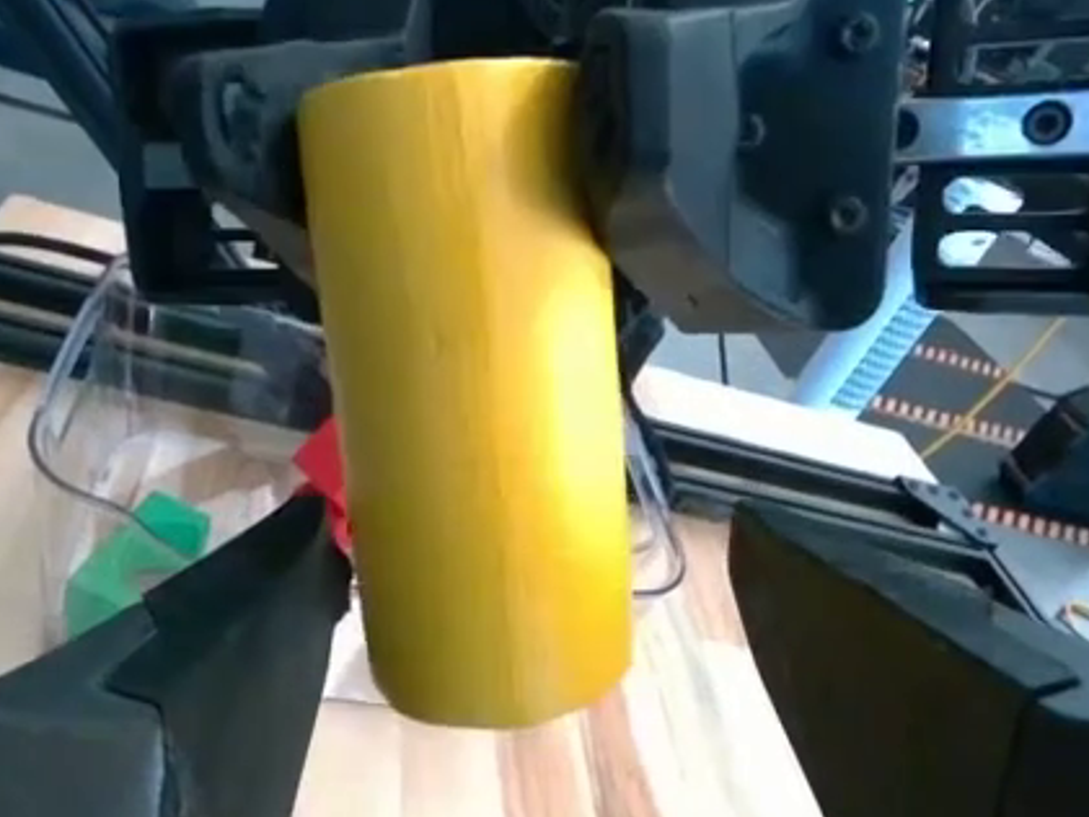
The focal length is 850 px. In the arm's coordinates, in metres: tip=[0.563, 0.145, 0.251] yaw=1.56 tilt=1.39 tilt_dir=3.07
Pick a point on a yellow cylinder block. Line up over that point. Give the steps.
Yellow cylinder block: at (477, 360)
Where the gripper would land: (546, 529)
Offset right in the image ~ -0.019 m
Offset up in the image ~ -0.015 m, after correcting for the viewing angle (in raw pixels, the point is above the landing spot)
Image right, in the arm's axes = (cos(yaw), sin(yaw)) = (cos(1.56), sin(1.56)) = (0.011, 1.000)
Image up, in the arm's axes = (-sin(yaw), cos(yaw)) = (-1.000, 0.011)
Move = offset right * image right + offset up * image up = -0.019 * (0.011, 1.000) + (-0.015) * (-1.000, 0.011) = (0.015, -0.019) m
Goal = tip + move = (0.563, 0.145) + (0.015, -0.019) = (0.578, 0.126) m
Length of the move = sqrt(0.015**2 + (-0.019)**2) = 0.024 m
Lined up already (within 0.02 m)? 0.024 >= 0.02, so no
